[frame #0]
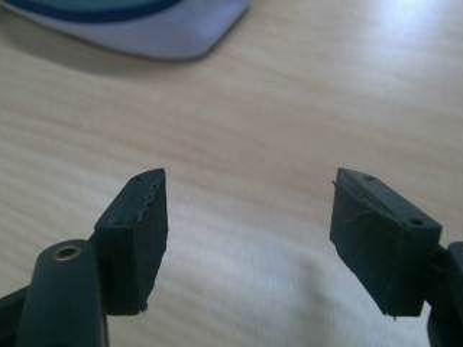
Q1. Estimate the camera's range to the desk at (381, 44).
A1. ~206 millimeters

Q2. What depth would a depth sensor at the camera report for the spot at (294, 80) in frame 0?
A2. ~192 millimeters

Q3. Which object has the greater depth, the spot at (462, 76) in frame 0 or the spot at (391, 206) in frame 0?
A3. the spot at (462, 76) in frame 0

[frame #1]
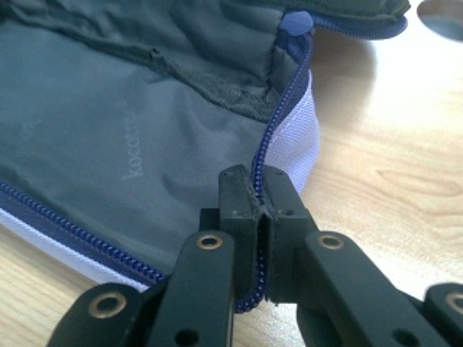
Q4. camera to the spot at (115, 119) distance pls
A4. ~143 millimeters

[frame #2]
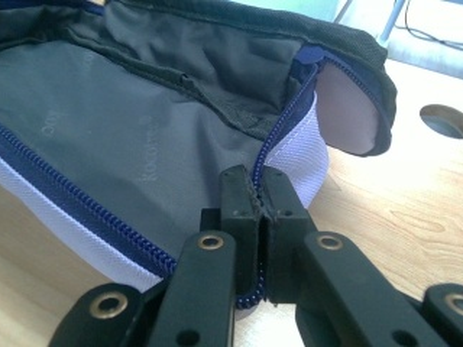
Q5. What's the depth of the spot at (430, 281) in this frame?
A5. ~197 millimeters

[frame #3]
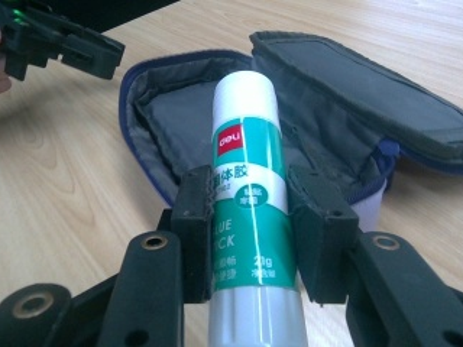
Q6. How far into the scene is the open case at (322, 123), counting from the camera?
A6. ~238 millimeters

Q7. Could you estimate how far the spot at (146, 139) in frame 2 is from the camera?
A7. ~144 millimeters

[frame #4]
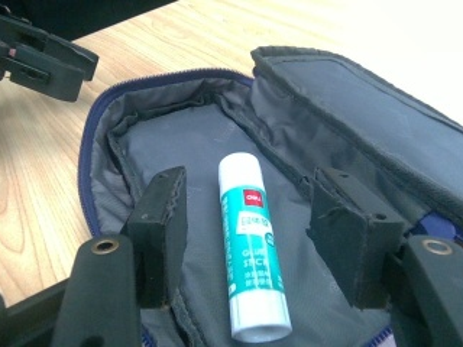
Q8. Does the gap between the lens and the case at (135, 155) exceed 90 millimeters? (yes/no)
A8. yes

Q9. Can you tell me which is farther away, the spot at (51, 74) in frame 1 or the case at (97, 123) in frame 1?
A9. the spot at (51, 74) in frame 1

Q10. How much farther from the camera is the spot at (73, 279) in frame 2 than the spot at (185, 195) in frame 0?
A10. 31 millimeters

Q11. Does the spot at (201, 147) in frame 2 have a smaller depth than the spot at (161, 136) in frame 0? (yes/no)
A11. yes

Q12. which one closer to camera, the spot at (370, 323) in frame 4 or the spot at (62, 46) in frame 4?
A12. the spot at (370, 323) in frame 4

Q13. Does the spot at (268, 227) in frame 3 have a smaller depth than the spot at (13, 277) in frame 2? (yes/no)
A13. yes

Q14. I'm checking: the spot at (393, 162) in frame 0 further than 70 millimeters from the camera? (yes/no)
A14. yes

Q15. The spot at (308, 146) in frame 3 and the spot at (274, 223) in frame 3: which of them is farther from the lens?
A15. the spot at (308, 146) in frame 3

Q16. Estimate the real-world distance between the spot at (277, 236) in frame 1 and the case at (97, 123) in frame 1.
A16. ~106 millimeters

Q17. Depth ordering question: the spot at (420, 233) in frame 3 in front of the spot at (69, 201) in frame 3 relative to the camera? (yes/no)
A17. yes

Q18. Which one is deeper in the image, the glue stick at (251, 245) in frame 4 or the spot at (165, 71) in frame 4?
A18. the spot at (165, 71) in frame 4

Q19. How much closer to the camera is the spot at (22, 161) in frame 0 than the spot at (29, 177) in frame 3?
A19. 89 millimeters

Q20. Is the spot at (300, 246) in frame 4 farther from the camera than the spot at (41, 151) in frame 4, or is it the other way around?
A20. the spot at (41, 151) in frame 4

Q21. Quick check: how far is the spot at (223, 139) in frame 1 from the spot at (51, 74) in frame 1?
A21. ~106 millimeters

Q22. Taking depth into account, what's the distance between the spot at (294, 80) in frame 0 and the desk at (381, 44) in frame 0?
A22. ~67 millimeters

